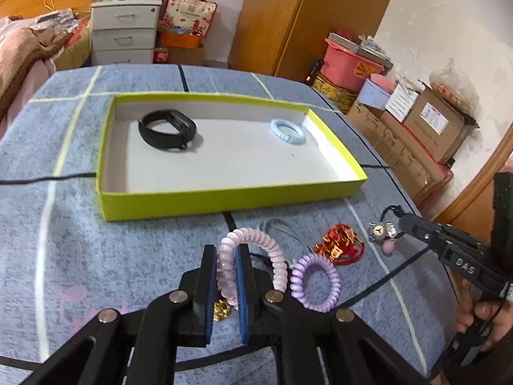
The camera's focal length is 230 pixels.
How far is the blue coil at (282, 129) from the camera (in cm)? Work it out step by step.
Real span ~ 5.4 cm
Edges: (270, 123), (306, 140)
Span in the image = sqrt((306 - 270)**2 + (140 - 123)**2) = 40 px
Distance = focal length * real span / span in the image = 230 * 5.4 / 40 = 31.1 cm
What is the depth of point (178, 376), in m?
0.105
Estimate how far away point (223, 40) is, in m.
1.561
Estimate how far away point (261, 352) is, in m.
0.124
